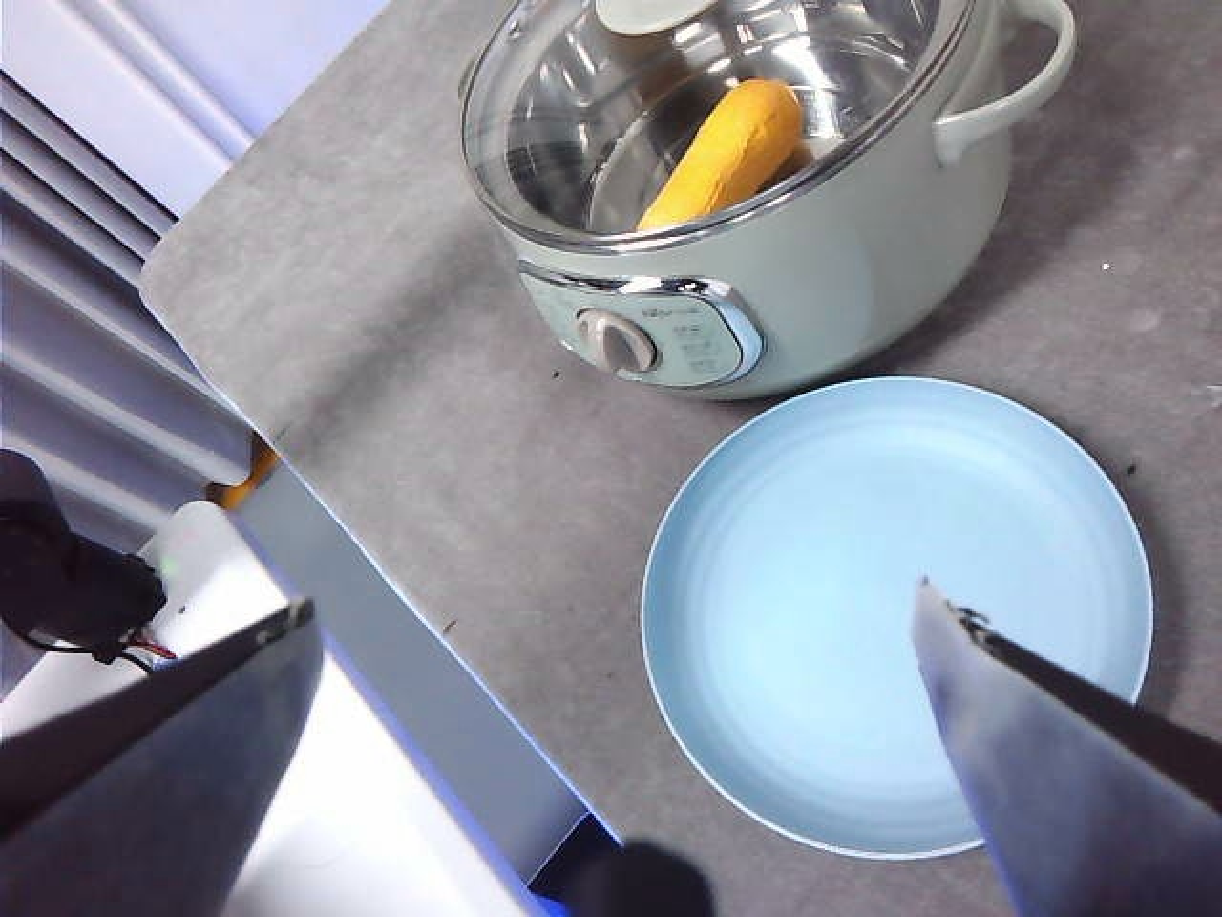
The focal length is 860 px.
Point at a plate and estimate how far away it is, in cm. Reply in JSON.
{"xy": [898, 612], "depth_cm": 35.9}
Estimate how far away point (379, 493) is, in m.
0.52
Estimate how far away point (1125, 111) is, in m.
0.44
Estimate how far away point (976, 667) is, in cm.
11.4
